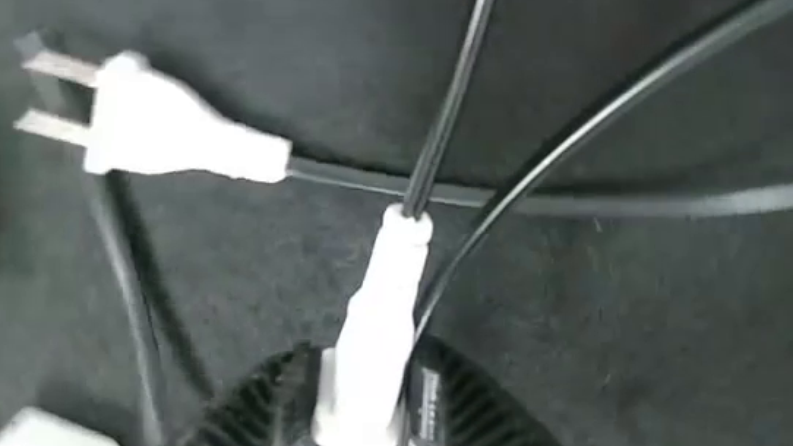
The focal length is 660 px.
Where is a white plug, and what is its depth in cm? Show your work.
Location: (356, 420)
Edges: (336, 346), (406, 358)
Size in the image = sqrt((406 - 336)^2 + (358 - 346)^2) = 71 px
Real size: about 1.3 cm
Distance from the camera = focal length * real size / size in the image = 660 * 1.3 / 71 = 12.1 cm
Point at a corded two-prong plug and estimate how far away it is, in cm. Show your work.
Location: (151, 127)
Edges: (150, 174), (156, 71)
Size in the image = sqrt((156 - 150)^2 + (174 - 71)^2) = 103 px
Real size: about 2.3 cm
Distance from the camera = focal length * real size / size in the image = 660 * 2.3 / 103 = 14.7 cm
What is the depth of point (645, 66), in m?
0.135
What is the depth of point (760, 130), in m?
0.144
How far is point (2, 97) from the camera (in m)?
0.147
